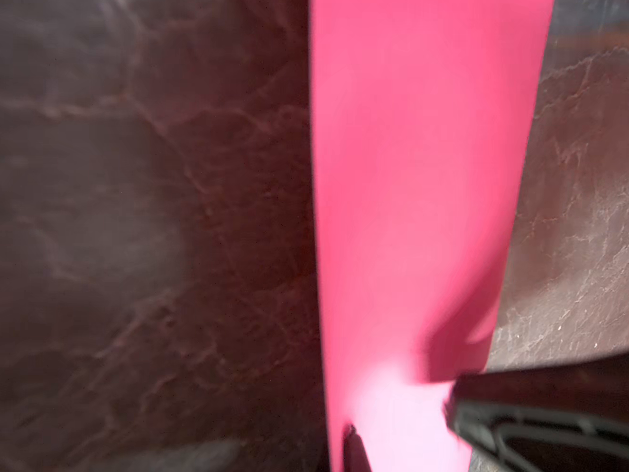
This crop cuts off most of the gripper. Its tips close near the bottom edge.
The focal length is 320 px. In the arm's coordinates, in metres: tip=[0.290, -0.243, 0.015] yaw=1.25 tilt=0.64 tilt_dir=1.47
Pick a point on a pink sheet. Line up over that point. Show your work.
Pink sheet: at (414, 327)
Where the gripper would land: (337, 443)
Offset right in the image ≈ 0.027 m
Offset up in the image ≈ 0.031 m
Image right, in the arm's axes = (cos(yaw), sin(yaw)) = (cos(1.25), sin(1.25)) = (0.315, 0.949)
Image up, in the arm's axes = (-sin(yaw), cos(yaw)) = (-0.949, 0.315)
Move = offset right * image right + offset up * image up = 0.027 * (0.315, 0.949) + 0.031 * (-0.949, 0.315) = (-0.021, 0.035) m
Target = tip + move = (0.290, -0.243) + (-0.021, 0.035) = (0.269, -0.208) m
Length of the move = sqrt((-0.021)^2 + 0.035^2) = 0.041 m
Lined up already (within 0.02 m)? 0.041 >= 0.02, so no
